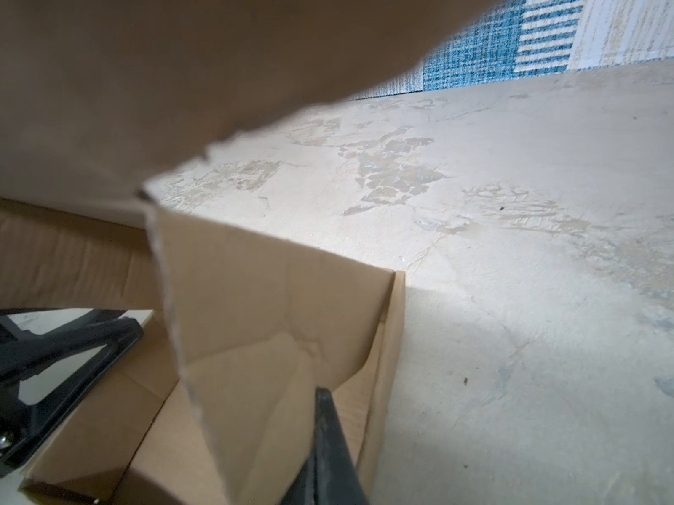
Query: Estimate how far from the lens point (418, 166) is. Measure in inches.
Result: About 13.5 inches
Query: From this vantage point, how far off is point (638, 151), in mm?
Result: About 285 millimeters
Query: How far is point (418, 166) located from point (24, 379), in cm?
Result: About 35.7 centimeters
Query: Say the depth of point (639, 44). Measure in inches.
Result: About 16.9 inches
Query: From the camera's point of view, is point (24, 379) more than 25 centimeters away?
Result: No
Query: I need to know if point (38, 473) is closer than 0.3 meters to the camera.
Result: Yes
